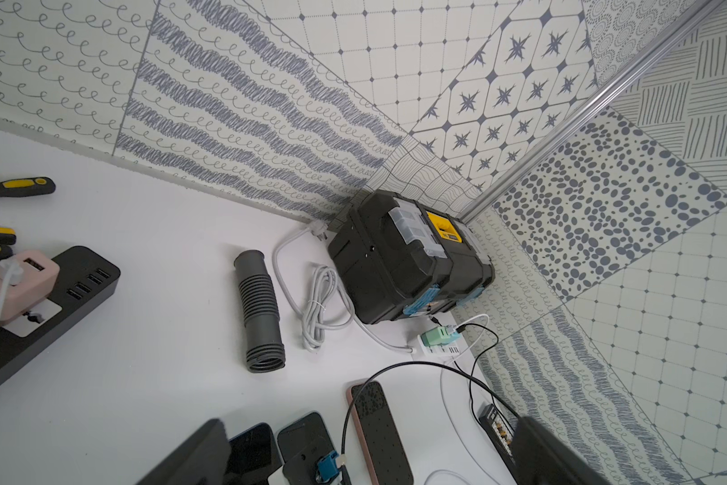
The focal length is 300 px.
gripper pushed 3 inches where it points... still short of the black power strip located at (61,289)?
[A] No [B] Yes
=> [B] Yes
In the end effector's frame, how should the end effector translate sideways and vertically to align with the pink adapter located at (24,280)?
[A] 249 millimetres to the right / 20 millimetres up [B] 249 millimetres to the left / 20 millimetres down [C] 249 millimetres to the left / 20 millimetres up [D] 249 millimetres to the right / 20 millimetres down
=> [B] 249 millimetres to the left / 20 millimetres down
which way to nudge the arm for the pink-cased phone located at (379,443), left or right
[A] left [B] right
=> [B] right
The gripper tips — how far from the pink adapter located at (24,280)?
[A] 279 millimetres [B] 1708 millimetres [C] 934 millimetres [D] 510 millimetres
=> [A] 279 millimetres
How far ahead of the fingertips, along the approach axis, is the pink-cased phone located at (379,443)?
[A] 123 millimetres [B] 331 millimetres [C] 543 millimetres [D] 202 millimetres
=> [D] 202 millimetres
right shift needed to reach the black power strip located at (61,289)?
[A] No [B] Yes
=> [A] No
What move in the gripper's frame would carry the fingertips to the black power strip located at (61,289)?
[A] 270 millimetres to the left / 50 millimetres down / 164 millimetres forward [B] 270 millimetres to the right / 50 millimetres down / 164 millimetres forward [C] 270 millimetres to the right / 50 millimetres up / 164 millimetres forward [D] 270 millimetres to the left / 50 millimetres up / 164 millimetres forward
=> [A] 270 millimetres to the left / 50 millimetres down / 164 millimetres forward
